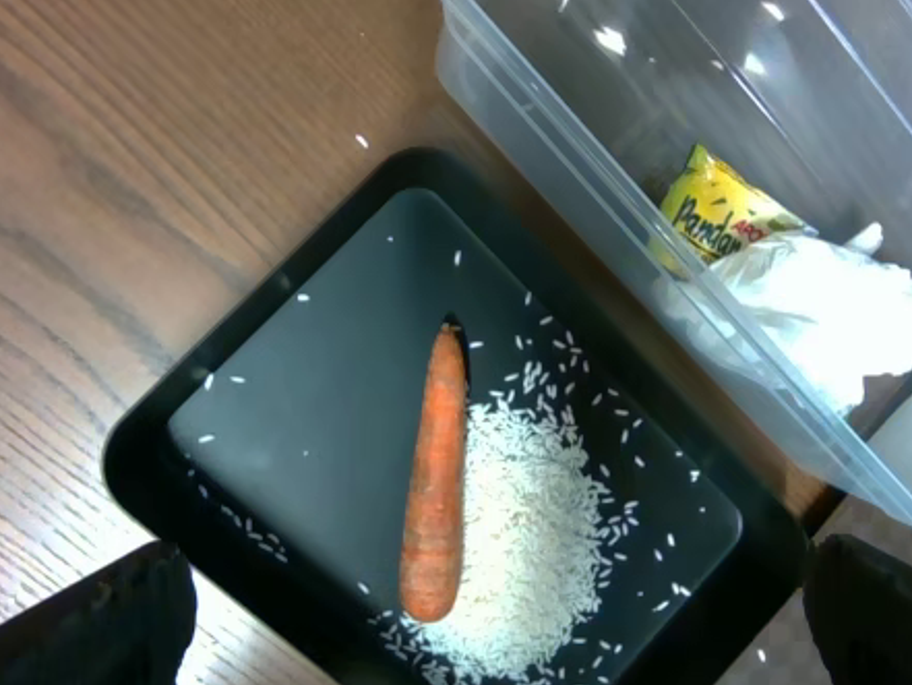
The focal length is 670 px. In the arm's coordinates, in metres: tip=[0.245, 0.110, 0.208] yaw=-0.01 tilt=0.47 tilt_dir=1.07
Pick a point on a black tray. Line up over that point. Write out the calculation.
Black tray: at (420, 253)
Going straight down, the gripper lands at: (379, 387)
Offset right in the image ≈ 0.018 m
Offset up in the image ≈ 0.061 m
Image right, in the arm's axes = (cos(yaw), sin(yaw)) = (cos(-0.01), sin(-0.01)) = (1.000, -0.010)
Image up, in the arm's axes = (-sin(yaw), cos(yaw)) = (0.010, 1.000)
Move = offset right × image right + offset up × image up = 0.018 × (1.000, -0.010) + 0.061 × (0.010, 1.000) = (0.019, 0.061) m
Target = tip + move = (0.245, 0.110) + (0.019, 0.061) = (0.264, 0.171) m
Length of the move = √(0.019² + 0.061²) = 0.064 m
Lined up before the move (within 0.02 m)? 0.064 ≥ 0.02, so no
